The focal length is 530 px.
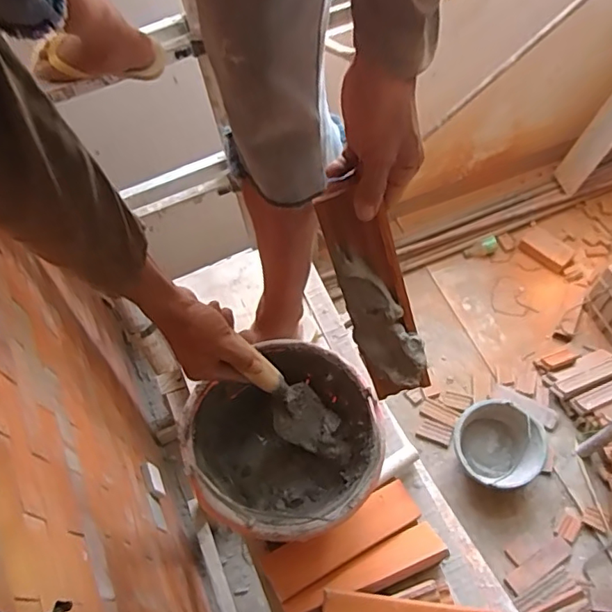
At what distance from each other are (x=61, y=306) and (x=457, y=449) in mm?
1223

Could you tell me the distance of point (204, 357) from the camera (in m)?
0.56

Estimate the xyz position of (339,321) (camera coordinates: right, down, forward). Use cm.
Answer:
(5.6, 3.4, 90.1)

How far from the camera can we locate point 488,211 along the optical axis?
2.33m

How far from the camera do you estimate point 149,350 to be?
1549 millimetres

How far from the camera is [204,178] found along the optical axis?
134.6 centimetres

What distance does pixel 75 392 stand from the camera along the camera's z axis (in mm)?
1159

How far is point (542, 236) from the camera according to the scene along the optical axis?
2.24 m

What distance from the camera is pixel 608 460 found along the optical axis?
1.63 metres

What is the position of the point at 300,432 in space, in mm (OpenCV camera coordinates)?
(-8, 174, 693)

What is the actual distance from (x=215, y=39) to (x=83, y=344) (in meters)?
1.09

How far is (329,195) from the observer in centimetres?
50.6

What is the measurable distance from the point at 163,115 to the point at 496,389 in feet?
4.49

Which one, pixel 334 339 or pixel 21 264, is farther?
pixel 21 264

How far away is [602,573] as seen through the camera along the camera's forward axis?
1.54m

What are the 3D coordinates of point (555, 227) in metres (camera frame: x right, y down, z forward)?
(1.030, -0.303, 2.284)

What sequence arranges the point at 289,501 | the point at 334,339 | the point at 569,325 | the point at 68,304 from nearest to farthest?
the point at 289,501
the point at 334,339
the point at 68,304
the point at 569,325

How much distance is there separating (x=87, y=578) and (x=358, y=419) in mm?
502

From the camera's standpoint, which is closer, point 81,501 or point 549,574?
point 81,501

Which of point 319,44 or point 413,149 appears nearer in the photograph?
point 413,149

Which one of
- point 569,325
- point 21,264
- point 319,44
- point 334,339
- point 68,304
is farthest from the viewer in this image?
point 569,325

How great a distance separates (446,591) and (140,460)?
1.02m

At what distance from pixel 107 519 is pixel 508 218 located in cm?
192.2
